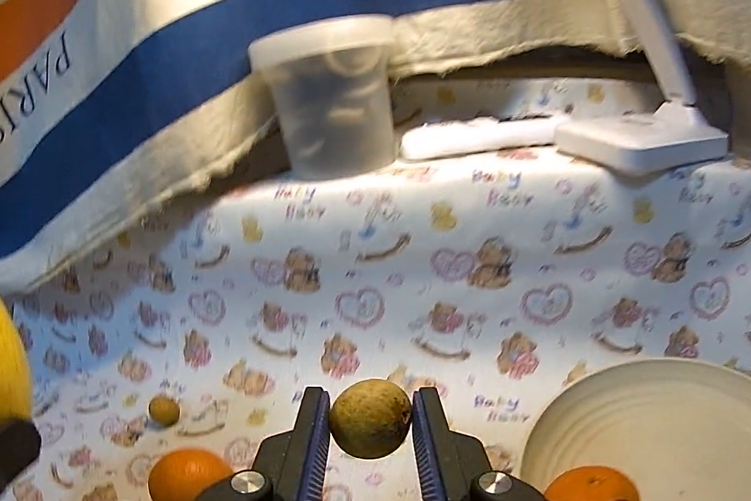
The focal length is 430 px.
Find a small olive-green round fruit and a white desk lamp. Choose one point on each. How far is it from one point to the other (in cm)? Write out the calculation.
Small olive-green round fruit: pixel (371, 409), depth ≈ 11.6 cm
White desk lamp: pixel (635, 145), depth ≈ 21.0 cm
Offset across the image ≈ 19.4 cm
Depth offset = 21.0 - 11.6 = 9.4 cm
Total distance = sqrt(offset across the image^2 + depth offset^2) = sqrt(19.4^2 + 9.4^2) = 21.6 cm
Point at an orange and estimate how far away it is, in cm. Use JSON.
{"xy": [180, 476], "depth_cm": 19.4}
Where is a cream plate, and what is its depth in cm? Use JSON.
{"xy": [713, 451], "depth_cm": 18.1}
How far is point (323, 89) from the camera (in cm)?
25.8
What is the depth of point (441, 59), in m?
0.28
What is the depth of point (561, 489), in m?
0.16
